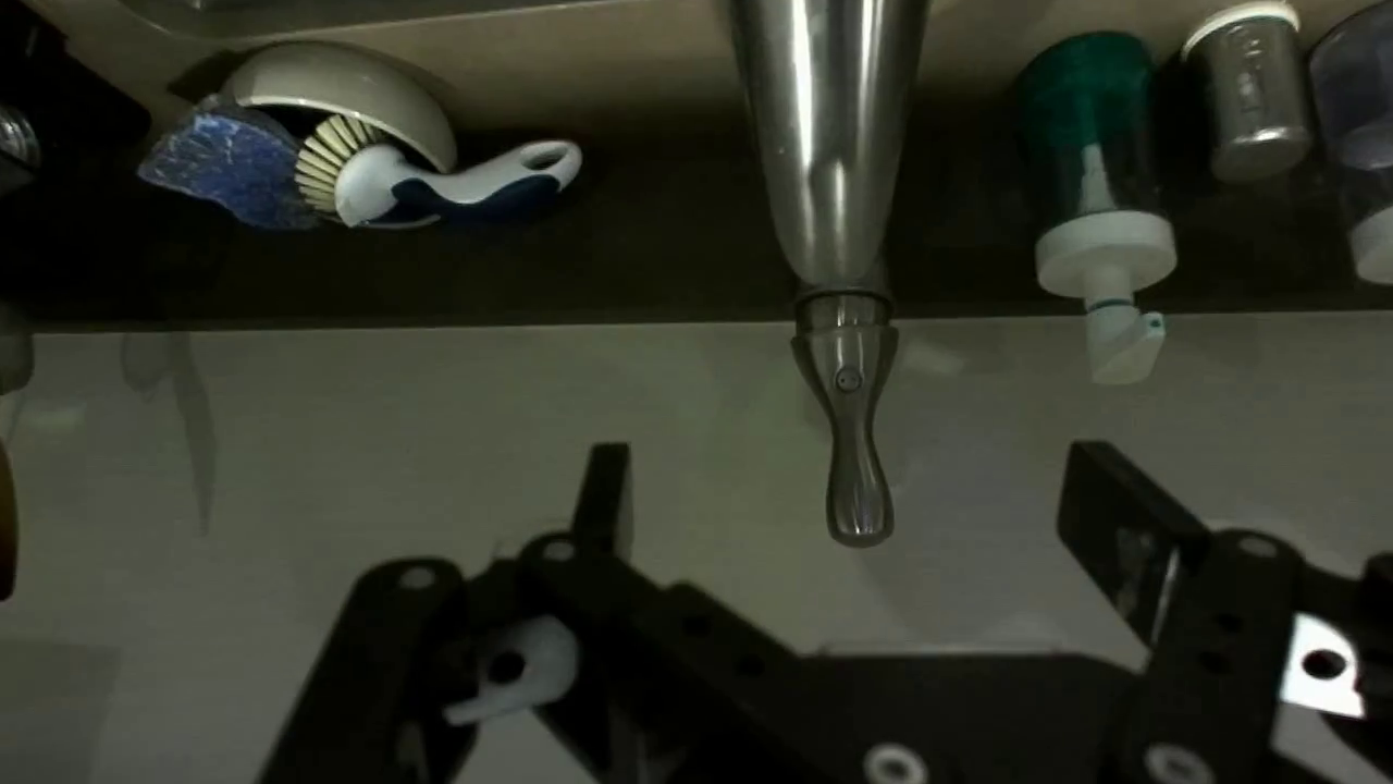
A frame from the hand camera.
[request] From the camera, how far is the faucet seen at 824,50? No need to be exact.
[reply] 7 inches
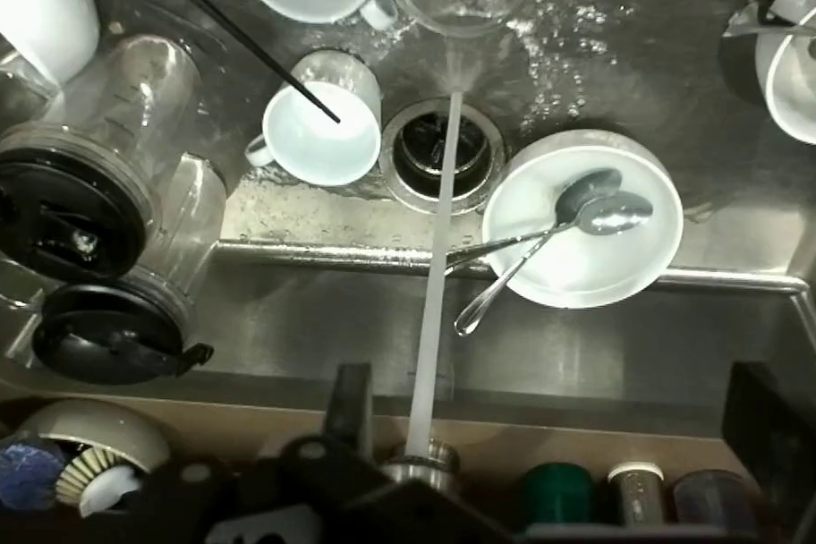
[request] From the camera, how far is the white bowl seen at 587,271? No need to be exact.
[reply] 24 inches
